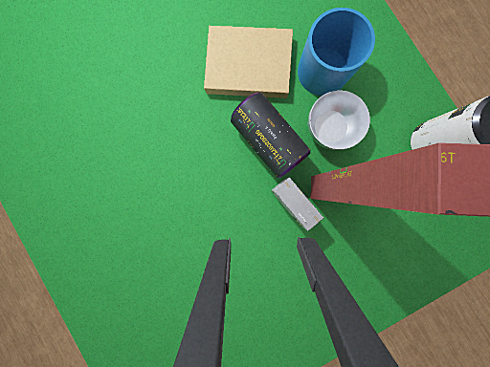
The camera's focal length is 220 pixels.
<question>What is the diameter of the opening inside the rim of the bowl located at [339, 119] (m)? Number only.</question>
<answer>0.089</answer>
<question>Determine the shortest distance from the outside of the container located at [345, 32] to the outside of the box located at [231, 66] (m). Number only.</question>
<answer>0.015</answer>
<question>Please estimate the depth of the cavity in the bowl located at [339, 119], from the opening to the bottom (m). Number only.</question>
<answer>0.036</answer>
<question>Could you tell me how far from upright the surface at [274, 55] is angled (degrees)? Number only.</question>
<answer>90</answer>
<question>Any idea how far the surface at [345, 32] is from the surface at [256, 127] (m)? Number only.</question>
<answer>0.204</answer>
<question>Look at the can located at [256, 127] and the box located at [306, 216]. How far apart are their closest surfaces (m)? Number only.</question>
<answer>0.007</answer>
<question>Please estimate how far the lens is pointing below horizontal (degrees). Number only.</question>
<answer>87</answer>
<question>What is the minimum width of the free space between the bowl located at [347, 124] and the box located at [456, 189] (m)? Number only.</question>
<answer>0.040</answer>
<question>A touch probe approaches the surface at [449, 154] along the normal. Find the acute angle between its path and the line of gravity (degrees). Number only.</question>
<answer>0</answer>
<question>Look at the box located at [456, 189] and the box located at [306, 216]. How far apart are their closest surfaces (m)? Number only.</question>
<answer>0.013</answer>
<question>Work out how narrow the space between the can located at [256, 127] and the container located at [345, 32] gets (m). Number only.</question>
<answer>0.072</answer>
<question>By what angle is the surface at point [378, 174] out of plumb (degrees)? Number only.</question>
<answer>0</answer>
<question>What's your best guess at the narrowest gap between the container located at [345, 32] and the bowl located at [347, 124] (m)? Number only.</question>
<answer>0.009</answer>
